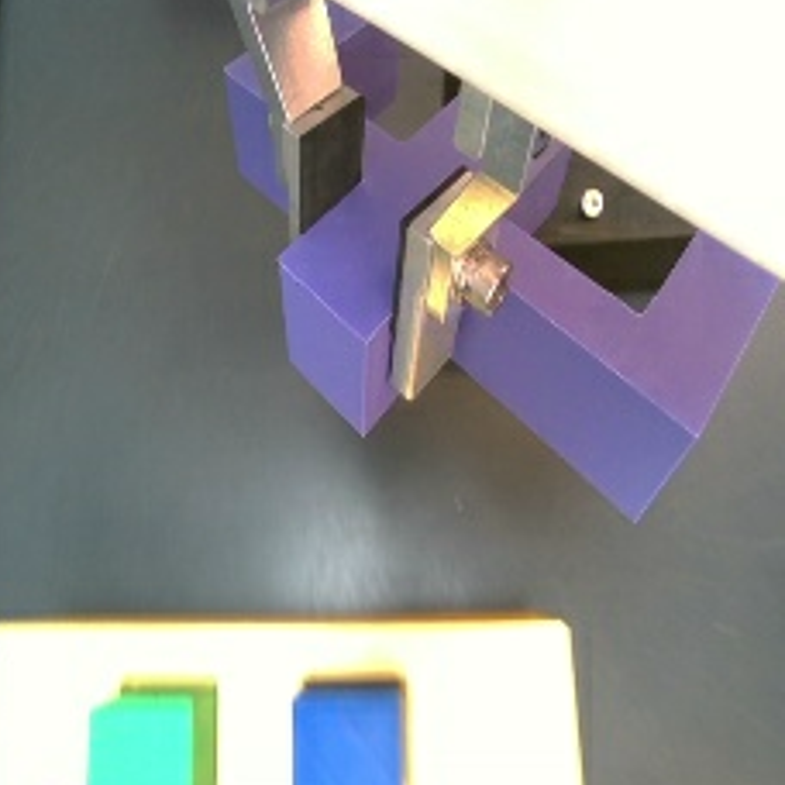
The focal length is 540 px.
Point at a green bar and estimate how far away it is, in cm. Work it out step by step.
Position in the image: (139, 772)
Endpoints: (91, 776), (191, 776)
Apparent size = 191 - 91 = 100 px
Physical size ≈ 3.5 cm
Depth = focal length × physical size / apparent size = 540 × 3.5 / 100 = 18.9 cm
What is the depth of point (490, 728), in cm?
19.7
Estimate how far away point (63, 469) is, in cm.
28.8
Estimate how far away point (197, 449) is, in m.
0.282
